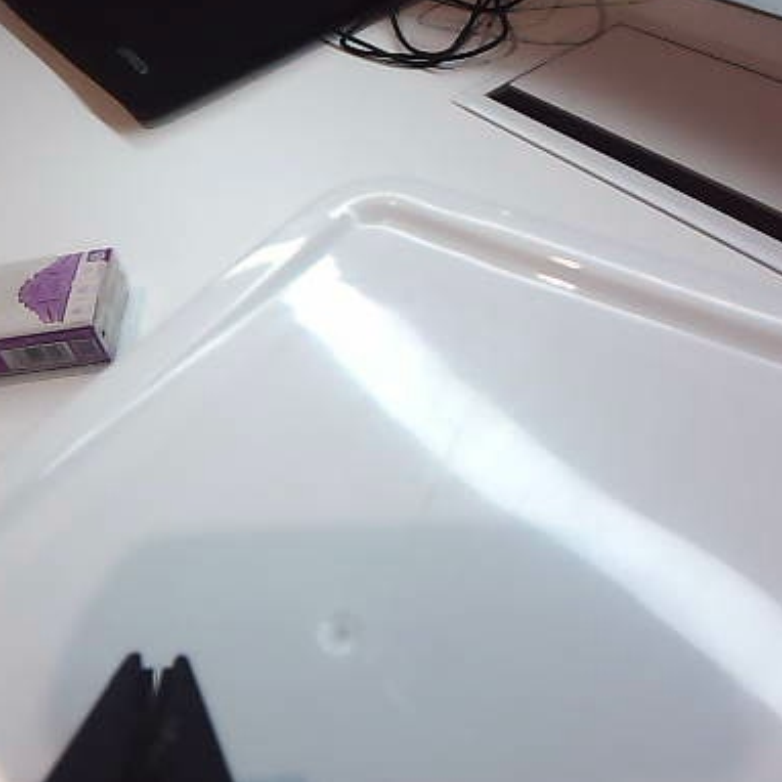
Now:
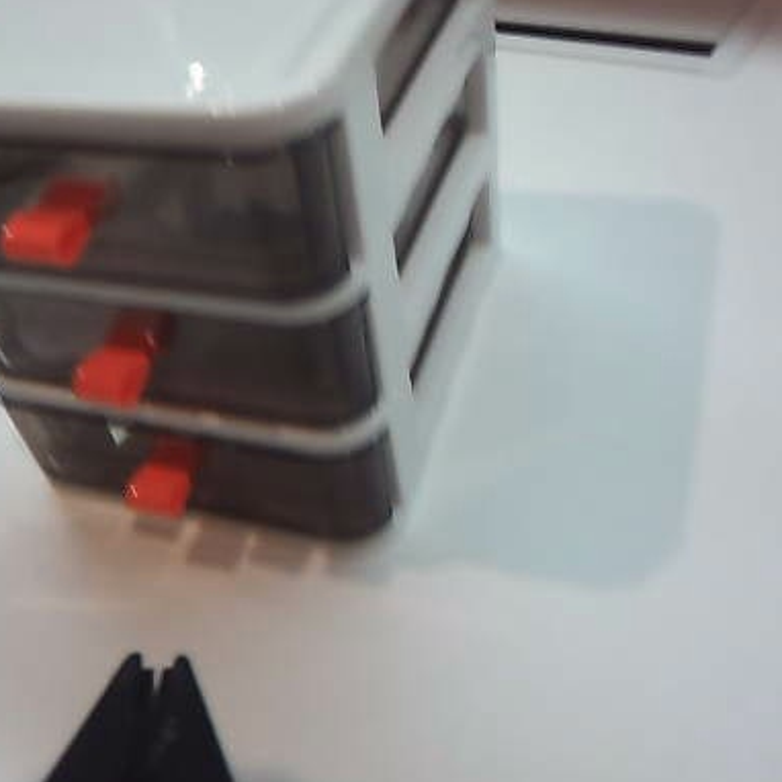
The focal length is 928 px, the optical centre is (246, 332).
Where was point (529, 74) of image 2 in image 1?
out of view
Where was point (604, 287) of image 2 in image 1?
out of view
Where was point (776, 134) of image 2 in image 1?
out of view
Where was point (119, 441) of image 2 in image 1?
out of view
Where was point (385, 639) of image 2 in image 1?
out of view
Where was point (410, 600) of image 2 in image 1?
out of view
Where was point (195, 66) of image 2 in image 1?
out of view
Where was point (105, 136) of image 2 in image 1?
out of view
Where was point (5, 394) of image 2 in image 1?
out of view
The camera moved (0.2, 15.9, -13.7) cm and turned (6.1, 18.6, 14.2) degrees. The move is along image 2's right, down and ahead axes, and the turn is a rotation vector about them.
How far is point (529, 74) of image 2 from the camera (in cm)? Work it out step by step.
In image 1: out of view, so can't triangulate
Depth: about 48.1 cm
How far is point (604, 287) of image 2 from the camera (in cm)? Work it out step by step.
In image 1: out of view, so can't triangulate
Depth: about 35.2 cm
